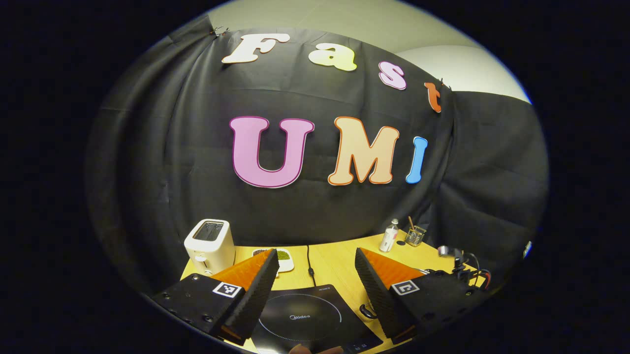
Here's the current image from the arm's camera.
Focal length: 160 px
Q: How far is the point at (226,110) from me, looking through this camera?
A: about 0.451 meters
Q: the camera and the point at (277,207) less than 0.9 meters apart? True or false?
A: true
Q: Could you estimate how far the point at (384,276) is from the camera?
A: about 0.083 meters
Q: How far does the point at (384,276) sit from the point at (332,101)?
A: about 0.619 meters
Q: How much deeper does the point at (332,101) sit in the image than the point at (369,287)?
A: about 0.448 meters
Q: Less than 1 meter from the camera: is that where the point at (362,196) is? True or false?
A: true
